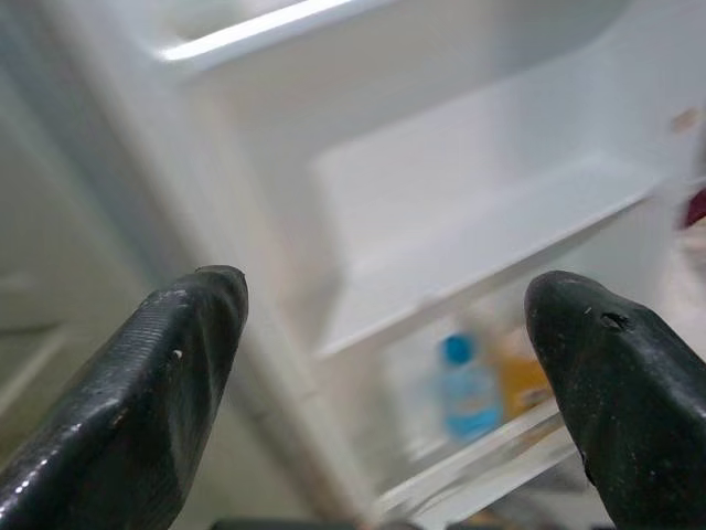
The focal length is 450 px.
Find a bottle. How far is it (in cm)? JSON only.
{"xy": [469, 385], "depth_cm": 45.4}
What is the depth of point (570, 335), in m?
0.083
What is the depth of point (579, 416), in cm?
8.0
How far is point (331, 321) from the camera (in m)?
0.331
